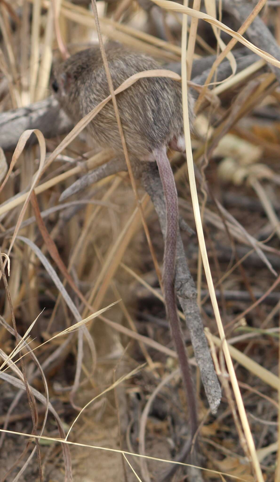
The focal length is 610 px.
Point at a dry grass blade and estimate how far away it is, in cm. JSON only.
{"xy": [103, 392], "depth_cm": 20.9}
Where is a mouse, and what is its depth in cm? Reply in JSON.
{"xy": [142, 142], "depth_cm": 22.3}
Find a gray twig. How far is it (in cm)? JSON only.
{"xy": [184, 292], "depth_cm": 21.1}
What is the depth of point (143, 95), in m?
0.222
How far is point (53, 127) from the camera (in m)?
0.301
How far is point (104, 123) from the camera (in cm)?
23.8
